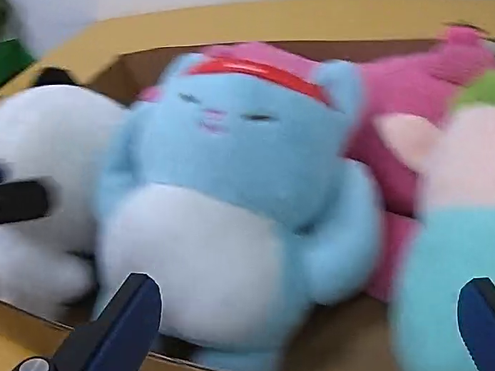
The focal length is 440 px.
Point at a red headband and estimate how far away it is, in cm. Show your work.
Pixel: (217, 64)
Endpoints: (198, 63), (325, 91)
Apparent size = √((325 − 198)² + (91 − 63)²) = 130 px
Physical size ≈ 7.9 cm
Depth = focal length × physical size / apparent size = 440 × 7.9 / 130 = 26.7 cm
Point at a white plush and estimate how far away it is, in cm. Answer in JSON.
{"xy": [51, 135], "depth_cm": 26.9}
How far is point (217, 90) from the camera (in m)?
0.238
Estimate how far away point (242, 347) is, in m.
0.223
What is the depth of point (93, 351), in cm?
7.8
